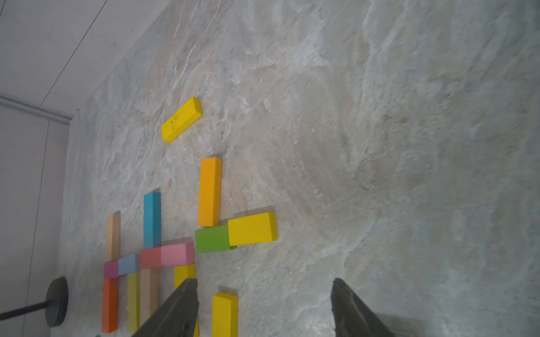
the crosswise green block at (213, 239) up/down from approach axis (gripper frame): down: 9.1 cm
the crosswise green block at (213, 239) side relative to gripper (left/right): left
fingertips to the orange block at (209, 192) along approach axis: 16.6 cm
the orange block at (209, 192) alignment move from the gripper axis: left: 7.5 cm / down: 4.8 cm
